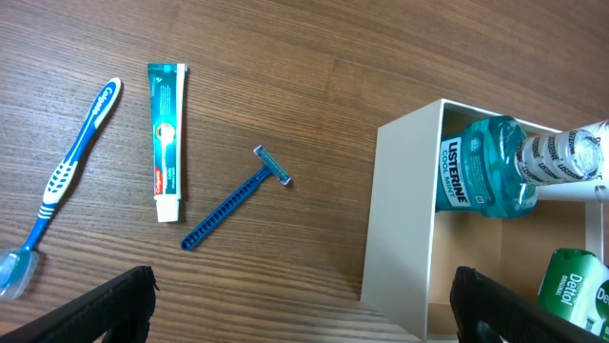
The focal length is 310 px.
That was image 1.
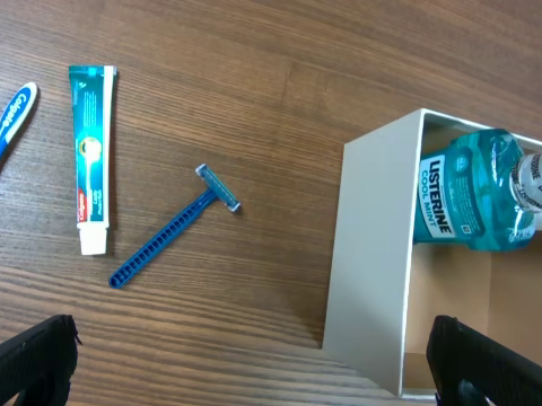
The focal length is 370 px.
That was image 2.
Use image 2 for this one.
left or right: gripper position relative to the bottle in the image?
left
